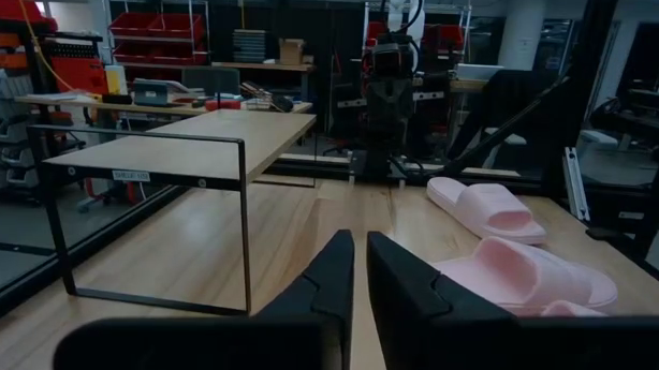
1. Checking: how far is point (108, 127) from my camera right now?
254.1 cm.
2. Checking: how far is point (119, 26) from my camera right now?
463.5 cm.
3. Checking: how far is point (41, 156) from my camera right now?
33.3 cm.
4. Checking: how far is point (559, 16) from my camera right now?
467.9 cm.
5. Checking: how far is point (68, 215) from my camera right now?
235.3 cm.
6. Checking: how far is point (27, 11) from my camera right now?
231.9 cm.
